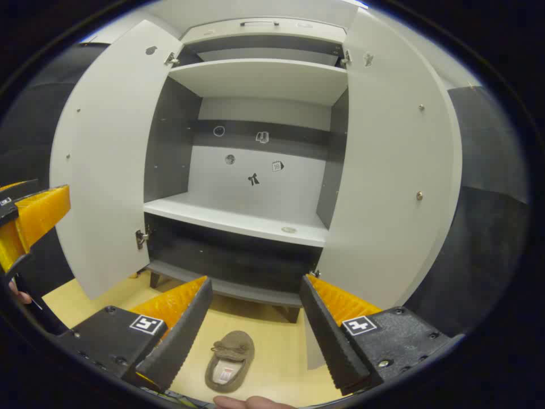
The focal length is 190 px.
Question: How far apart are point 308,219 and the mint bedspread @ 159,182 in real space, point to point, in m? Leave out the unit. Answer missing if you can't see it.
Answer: missing

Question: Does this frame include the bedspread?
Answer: no

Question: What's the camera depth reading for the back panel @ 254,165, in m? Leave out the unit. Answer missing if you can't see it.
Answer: 0.633

